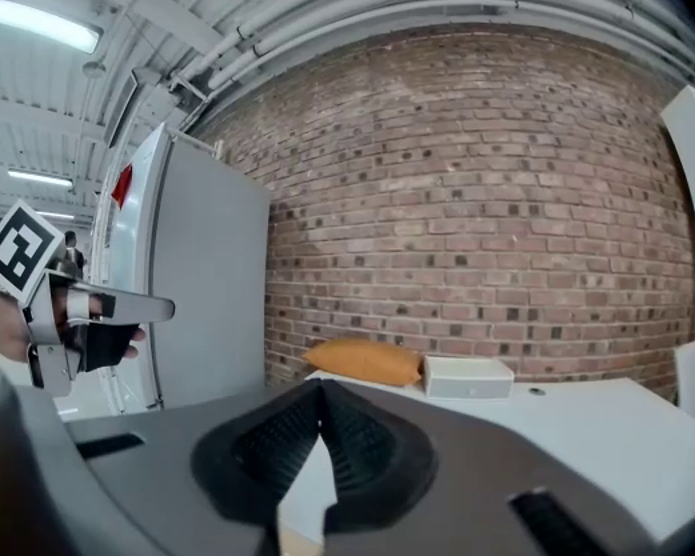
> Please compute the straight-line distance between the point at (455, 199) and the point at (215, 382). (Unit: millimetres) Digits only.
1099
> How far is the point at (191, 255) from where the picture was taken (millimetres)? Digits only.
524
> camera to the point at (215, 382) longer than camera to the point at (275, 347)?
no
